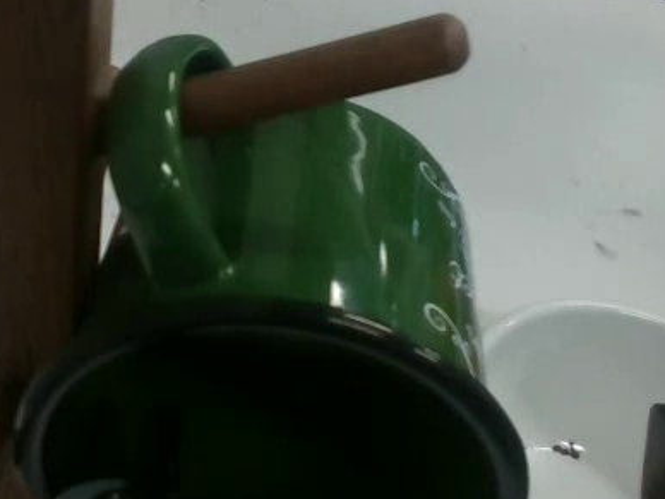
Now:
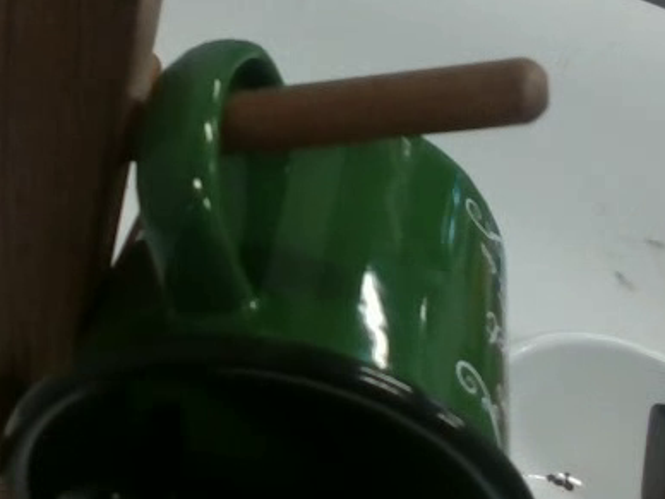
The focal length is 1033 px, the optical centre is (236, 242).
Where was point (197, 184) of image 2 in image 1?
[166, 168]
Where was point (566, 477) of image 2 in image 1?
[571, 445]
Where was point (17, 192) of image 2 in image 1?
[1, 196]
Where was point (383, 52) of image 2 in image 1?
hidden
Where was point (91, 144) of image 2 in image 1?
[63, 141]
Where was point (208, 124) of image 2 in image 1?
[168, 112]
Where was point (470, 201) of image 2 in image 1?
[424, 164]
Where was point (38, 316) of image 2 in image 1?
[35, 315]
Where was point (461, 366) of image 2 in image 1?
[429, 307]
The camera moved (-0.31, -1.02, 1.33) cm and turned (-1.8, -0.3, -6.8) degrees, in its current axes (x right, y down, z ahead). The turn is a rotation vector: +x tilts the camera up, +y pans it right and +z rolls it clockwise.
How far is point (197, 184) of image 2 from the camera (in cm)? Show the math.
Match in image 1: (166, 168)
Lens distortion: small
Without the rotation = (166, 168) rotated by (1.8, 0.3, 6.8) degrees = (182, 128)
Shift in y = 128 − 184 = -56 px
Pixels from centre = 128 − 242 = -114 px
Depth = (focal length × move down − pixels from centre × move ahead) / shift = (1033 × (-1.02) − (-114) × 1.33) / (-56) = (-1053.66 − (-151.62)) / (-56) = -902.04 / (-56) = 16.1 cm
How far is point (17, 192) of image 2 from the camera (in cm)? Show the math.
Match in image 1: (1, 196)
Lens distortion: small
Without the rotation = (1, 196) rotated by (1.8, 0.3, 6.8) degrees = (15, 136)
Shift in y = 136 − 192 = -56 px
Pixels from centre = 136 − 242 = -106 px
Depth = (focal length × move down − pixels from centre × move ahead) / shift = (1033 × (-1.02) − (-106) × 1.33) / (-56) = (-1053.66 − (-140.98)) / (-56) = -912.68 / (-56) = 16.3 cm
